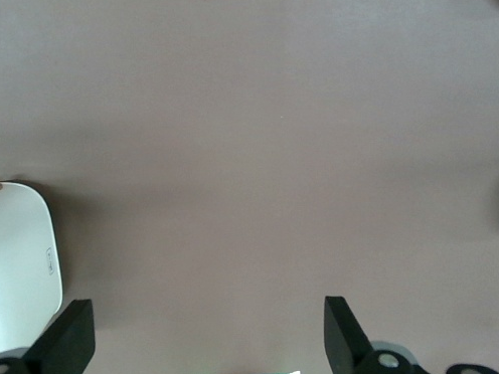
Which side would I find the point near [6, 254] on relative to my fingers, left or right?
left
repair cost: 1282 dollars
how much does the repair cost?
1282 dollars
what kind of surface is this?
a plain, smooth greyish surface
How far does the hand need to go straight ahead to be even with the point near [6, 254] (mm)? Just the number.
297
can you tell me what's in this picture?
a mostly bare greyish surface with a smooth white rounded object poking in at the left edge and two black gripper fingers at the bottom.
